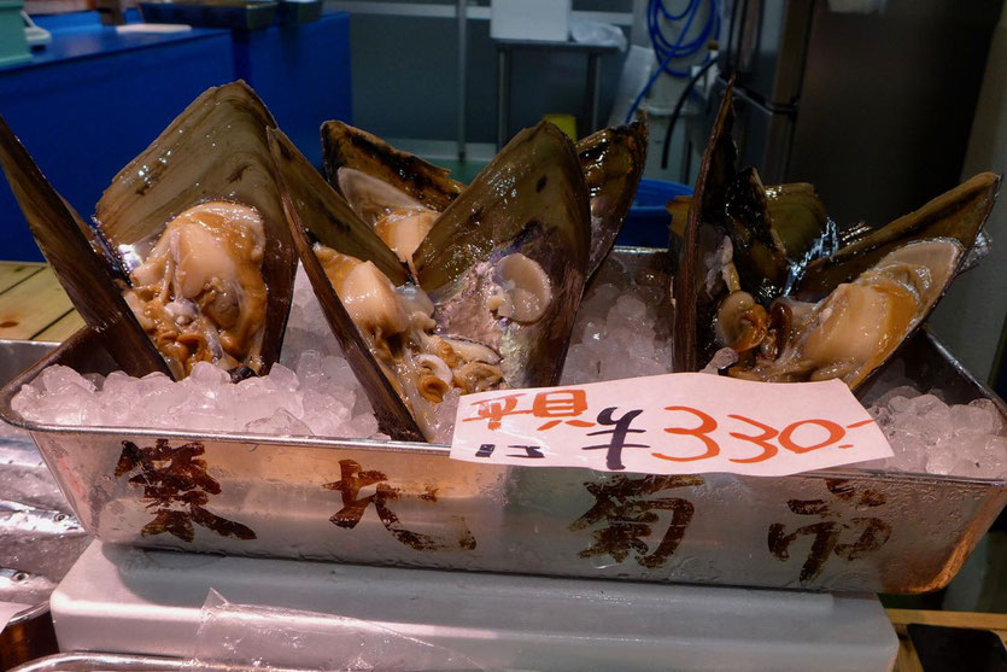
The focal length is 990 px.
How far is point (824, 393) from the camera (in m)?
0.47
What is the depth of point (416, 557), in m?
0.48
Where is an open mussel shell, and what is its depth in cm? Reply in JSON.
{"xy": [356, 243], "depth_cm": 55.6}
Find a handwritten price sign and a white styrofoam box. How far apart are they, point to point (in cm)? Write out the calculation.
Handwritten price sign: at (672, 427), depth ~ 43.6 cm
White styrofoam box: at (467, 614), depth ~ 46.6 cm
Offset in the image plane ~ 12.9 cm
Depth offset = 46.6 - 43.6 = 3.0 cm
Total distance = sqrt(offset in the image plane**2 + depth offset**2) = sqrt(12.9**2 + 3.0**2) = 13.2 cm
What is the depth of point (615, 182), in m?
0.62
